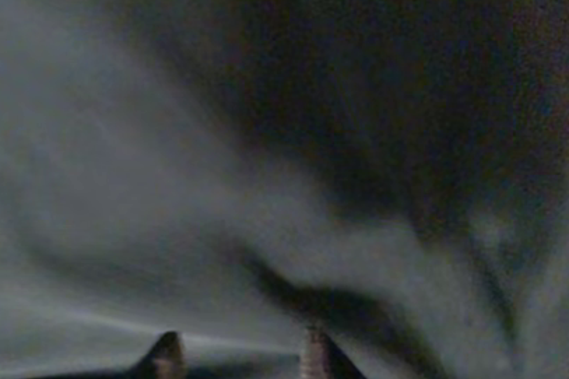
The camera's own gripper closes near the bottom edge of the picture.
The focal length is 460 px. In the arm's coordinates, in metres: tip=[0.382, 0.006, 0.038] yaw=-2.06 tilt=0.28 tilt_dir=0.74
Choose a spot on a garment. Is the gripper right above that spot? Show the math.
Garment: pixel (227, 147)
Going straight down, the gripper lands at: (284, 257)
Offset right in the picture ≈ -0.019 m
Offset up in the picture ≈ 0.034 m
Picture right, in the arm's axes = (cos(yaw), sin(yaw)) = (cos(-2.06), sin(-2.06)) = (-0.470, -0.883)
Picture up, in the arm's axes = (-sin(yaw), cos(yaw)) = (0.883, -0.470)
Move = offset right · picture right + offset up · picture up = -0.019 · (-0.470, -0.883) + 0.034 · (0.883, -0.470) = (0.039, 0.001) m
New position = tip + move = (0.382, 0.006) + (0.039, 0.001) = (0.421, 0.007) m
Distance to move = √(0.039² + 0.001²) = 0.039 m
Lined up (within 0.02 m)? 0.039 ≥ 0.02, so no
